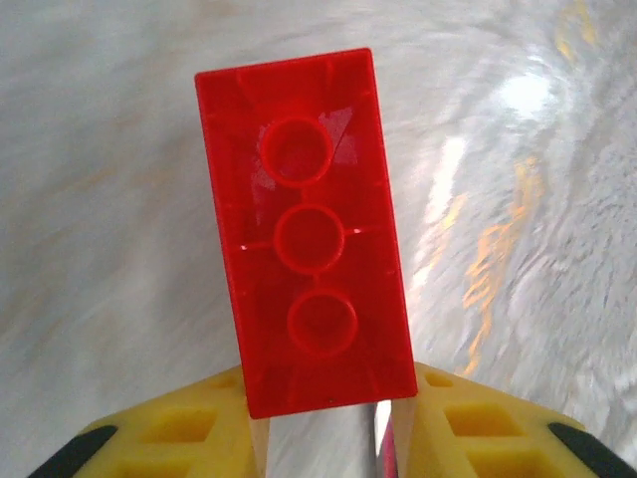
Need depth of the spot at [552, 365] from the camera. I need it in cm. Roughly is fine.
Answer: 14 cm
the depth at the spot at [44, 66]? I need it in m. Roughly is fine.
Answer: 0.11 m
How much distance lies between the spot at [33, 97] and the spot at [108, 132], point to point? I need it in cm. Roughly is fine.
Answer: 2 cm
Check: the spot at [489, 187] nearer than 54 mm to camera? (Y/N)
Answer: N
